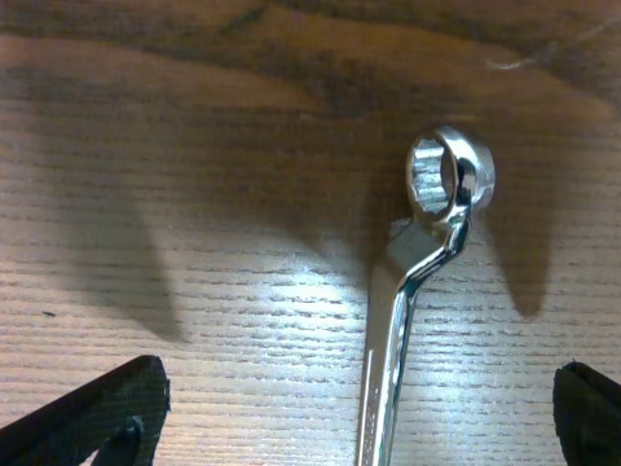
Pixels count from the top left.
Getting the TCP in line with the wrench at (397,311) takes 0.9 cm to the right and 1.0 cm up.
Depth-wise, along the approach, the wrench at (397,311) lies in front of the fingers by 1.3 cm.
